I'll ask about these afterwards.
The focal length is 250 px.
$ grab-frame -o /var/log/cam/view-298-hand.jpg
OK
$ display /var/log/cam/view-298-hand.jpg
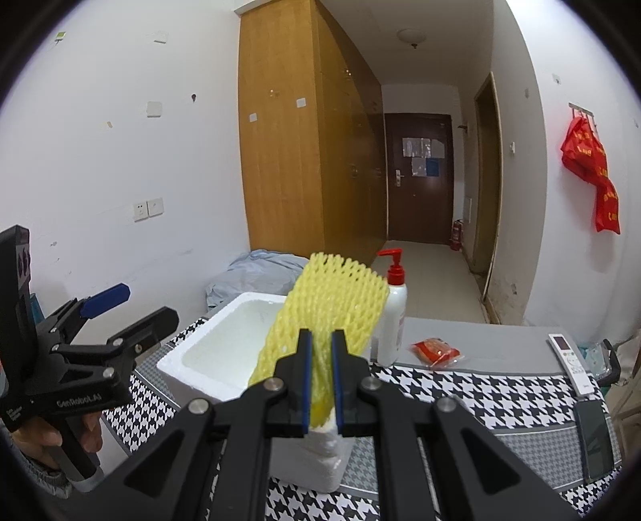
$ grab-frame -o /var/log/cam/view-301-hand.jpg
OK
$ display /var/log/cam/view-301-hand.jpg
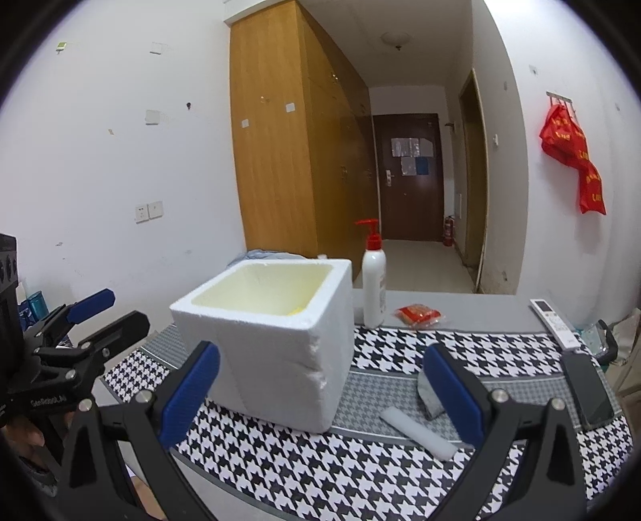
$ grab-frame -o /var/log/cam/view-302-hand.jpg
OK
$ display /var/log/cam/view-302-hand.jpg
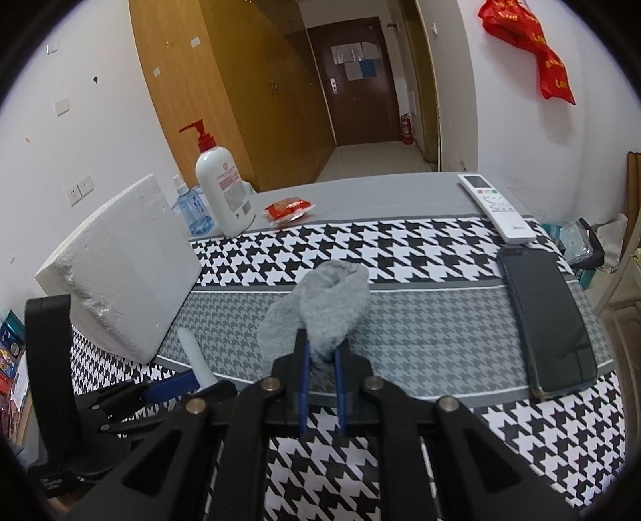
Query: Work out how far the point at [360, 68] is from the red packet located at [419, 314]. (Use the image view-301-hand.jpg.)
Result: About 3.33 m
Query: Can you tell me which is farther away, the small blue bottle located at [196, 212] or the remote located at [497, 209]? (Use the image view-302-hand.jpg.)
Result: The small blue bottle
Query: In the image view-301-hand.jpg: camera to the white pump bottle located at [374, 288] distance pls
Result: About 0.42 m
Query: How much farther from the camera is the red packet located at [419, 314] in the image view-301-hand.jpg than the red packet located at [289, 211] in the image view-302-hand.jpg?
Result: 0.08 m
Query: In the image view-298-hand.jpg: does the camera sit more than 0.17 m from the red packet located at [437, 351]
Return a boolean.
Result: True
